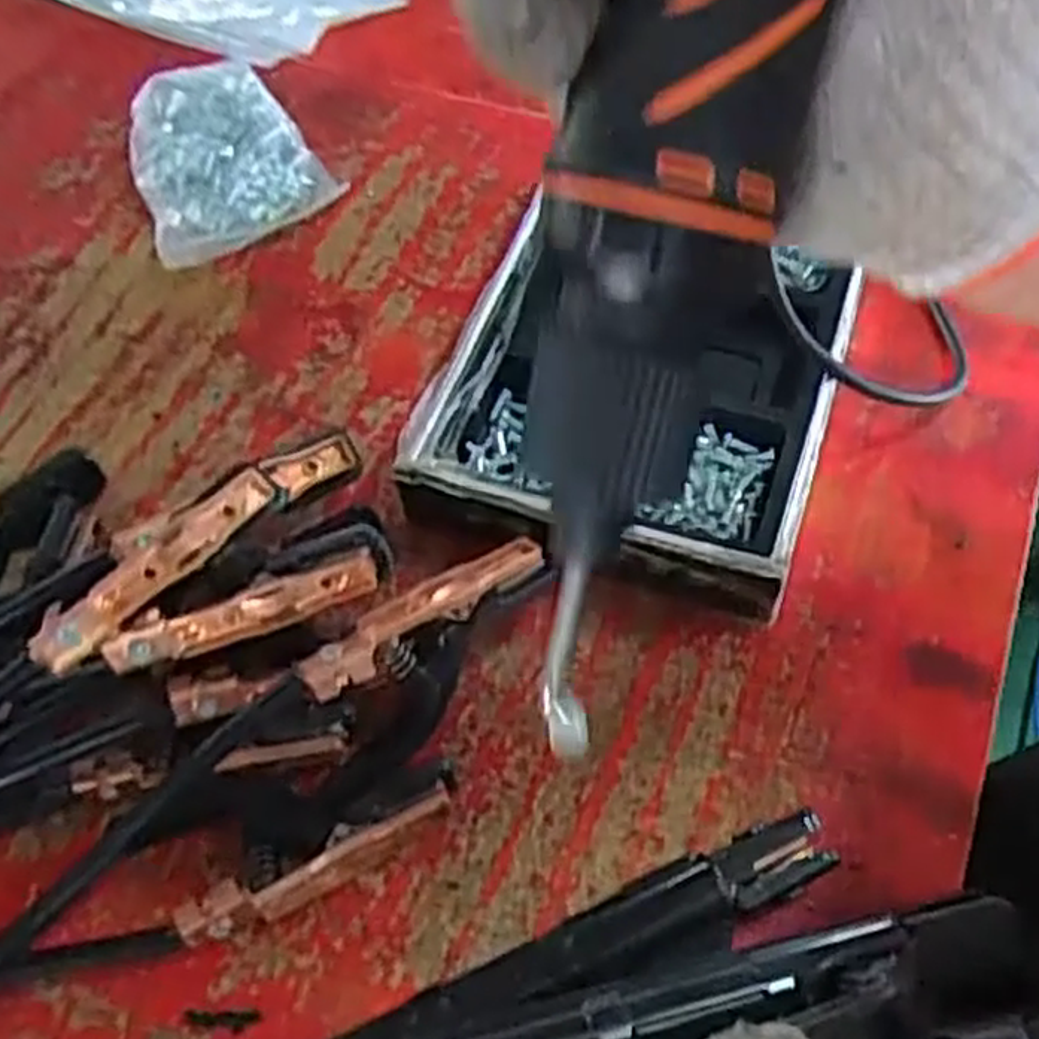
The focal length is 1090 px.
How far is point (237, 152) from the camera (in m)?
0.549
